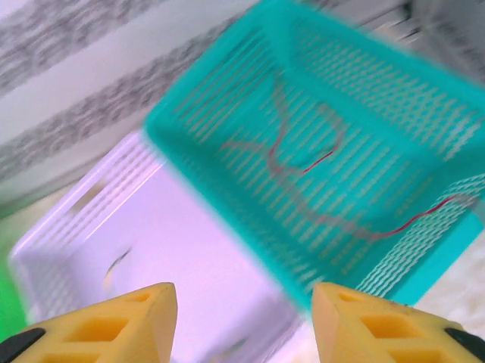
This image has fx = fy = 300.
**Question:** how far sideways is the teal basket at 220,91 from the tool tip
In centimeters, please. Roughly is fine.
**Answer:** Left by 3 cm

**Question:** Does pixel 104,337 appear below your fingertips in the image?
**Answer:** Yes

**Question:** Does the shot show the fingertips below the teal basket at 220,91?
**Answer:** Yes

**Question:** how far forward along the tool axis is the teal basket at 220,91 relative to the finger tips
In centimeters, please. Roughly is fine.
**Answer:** Approximately 37 cm

